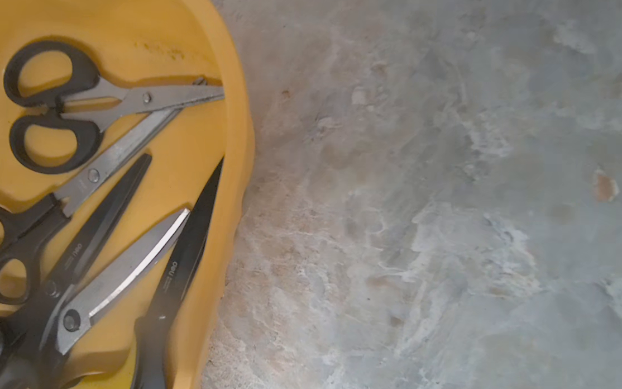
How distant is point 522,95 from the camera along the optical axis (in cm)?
16.4

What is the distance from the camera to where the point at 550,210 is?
165mm

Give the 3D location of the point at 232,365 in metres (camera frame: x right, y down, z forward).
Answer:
(-0.040, 0.079, 0.180)

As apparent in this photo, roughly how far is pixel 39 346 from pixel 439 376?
189mm

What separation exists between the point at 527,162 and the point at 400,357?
90 millimetres

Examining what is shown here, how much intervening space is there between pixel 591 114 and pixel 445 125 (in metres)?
0.049

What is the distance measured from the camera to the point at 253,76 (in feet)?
0.561

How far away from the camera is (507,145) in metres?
0.165

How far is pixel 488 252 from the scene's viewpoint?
0.167 m

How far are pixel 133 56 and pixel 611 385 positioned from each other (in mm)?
239

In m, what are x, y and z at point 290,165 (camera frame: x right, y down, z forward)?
(-0.011, -0.012, 0.171)

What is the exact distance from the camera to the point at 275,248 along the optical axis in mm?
174

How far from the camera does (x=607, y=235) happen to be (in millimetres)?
163

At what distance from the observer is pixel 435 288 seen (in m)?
0.169

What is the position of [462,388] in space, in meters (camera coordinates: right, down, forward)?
(0.063, 0.077, 0.170)

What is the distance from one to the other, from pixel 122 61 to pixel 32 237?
0.096 metres

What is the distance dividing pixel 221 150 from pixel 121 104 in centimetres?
5.3

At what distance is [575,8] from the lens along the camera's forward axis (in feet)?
0.529
